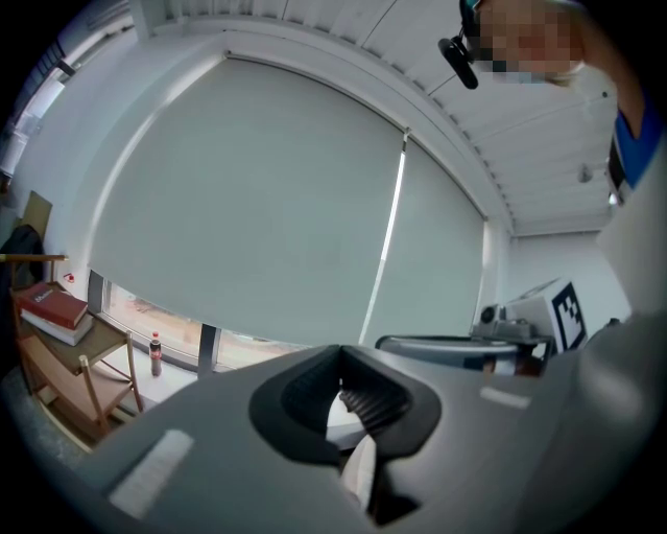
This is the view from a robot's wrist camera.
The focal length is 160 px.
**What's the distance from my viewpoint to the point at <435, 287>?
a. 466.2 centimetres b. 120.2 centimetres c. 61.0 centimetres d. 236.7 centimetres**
b

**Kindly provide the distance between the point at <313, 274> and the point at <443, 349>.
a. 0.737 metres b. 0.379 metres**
a

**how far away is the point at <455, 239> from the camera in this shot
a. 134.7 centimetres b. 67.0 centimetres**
a

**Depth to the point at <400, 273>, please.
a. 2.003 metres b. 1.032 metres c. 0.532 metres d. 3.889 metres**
b

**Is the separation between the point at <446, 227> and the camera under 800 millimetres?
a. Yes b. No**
b

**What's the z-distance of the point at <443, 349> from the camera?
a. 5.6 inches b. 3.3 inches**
b

